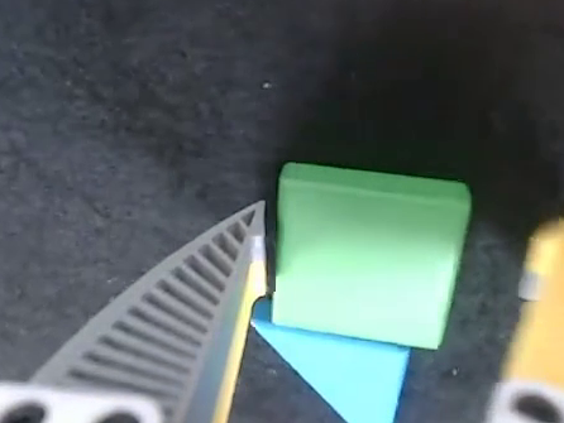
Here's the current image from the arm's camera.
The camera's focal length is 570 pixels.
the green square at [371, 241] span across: 32 millimetres
